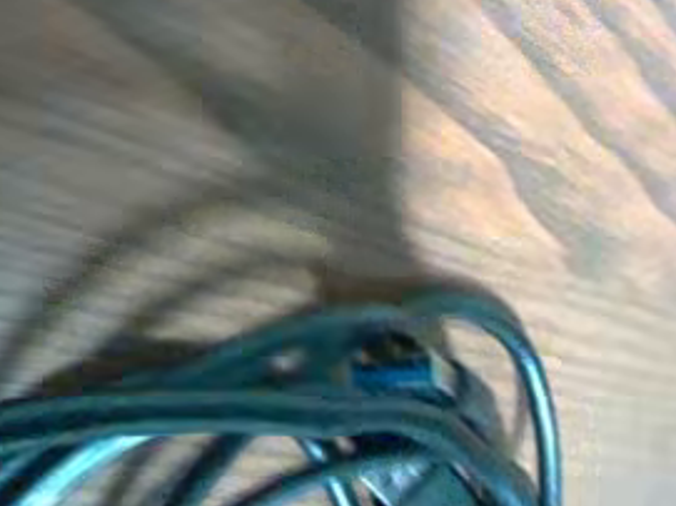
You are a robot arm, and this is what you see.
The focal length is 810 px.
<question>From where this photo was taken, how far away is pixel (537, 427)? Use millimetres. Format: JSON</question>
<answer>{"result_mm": 181}</answer>
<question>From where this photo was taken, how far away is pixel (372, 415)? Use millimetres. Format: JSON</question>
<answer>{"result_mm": 128}</answer>
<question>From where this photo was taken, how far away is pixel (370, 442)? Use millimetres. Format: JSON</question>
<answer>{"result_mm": 139}</answer>
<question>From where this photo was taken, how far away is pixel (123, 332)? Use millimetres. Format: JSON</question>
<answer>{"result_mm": 103}</answer>
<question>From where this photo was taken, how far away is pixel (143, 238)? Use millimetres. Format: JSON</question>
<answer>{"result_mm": 100}</answer>
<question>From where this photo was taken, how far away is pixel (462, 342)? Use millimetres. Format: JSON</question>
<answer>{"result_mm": 156}</answer>
